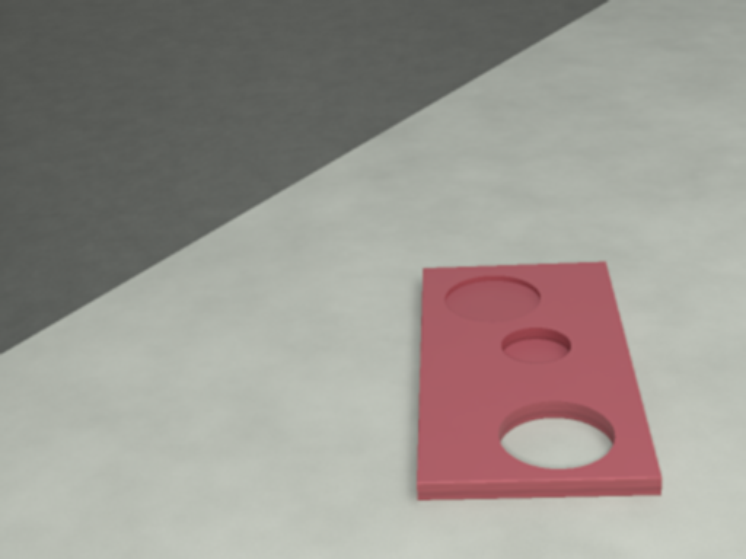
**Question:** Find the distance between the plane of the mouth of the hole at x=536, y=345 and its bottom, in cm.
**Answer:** 0.7 cm

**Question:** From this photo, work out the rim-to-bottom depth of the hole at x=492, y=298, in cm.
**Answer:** 0.3 cm

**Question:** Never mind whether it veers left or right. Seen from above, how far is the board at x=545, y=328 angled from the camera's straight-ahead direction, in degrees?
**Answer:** 5 deg

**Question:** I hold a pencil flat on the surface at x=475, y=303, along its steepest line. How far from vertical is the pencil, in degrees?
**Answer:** 90 deg

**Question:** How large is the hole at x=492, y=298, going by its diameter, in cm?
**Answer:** 4.7 cm

